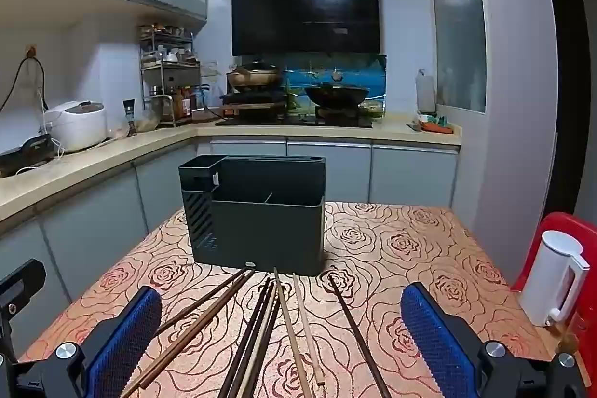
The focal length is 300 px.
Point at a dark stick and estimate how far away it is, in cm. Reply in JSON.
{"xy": [355, 328], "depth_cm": 32.8}
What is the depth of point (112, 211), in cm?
87.1
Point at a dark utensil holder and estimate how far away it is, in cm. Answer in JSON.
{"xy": [255, 212], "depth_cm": 41.7}
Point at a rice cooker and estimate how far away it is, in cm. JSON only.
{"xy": [76, 125], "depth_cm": 96.6}
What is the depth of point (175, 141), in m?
1.179
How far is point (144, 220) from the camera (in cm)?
105.0
